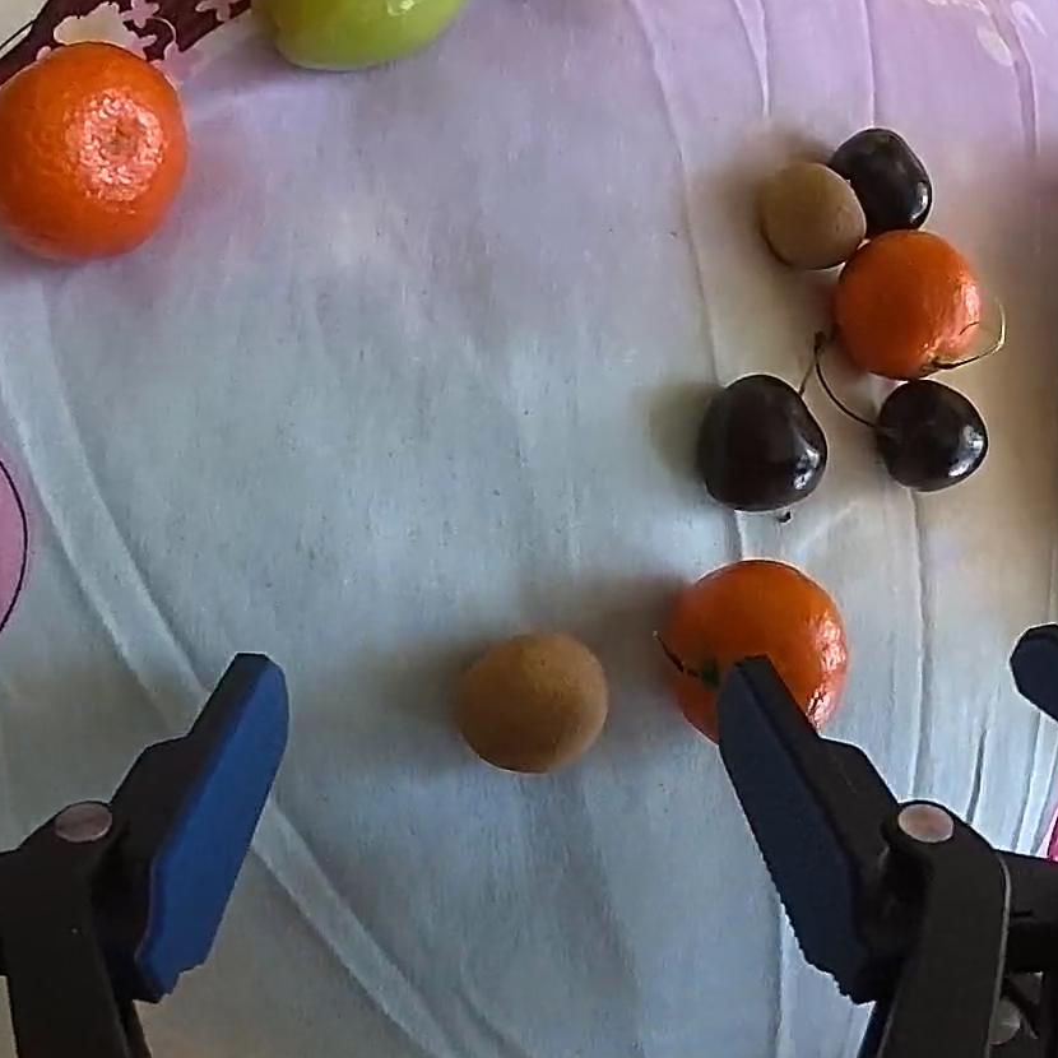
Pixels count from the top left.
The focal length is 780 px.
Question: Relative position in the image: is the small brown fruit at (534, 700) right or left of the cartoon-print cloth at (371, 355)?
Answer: right

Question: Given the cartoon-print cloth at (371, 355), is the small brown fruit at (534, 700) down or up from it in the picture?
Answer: down

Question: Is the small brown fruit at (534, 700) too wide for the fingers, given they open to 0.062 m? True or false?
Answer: False.

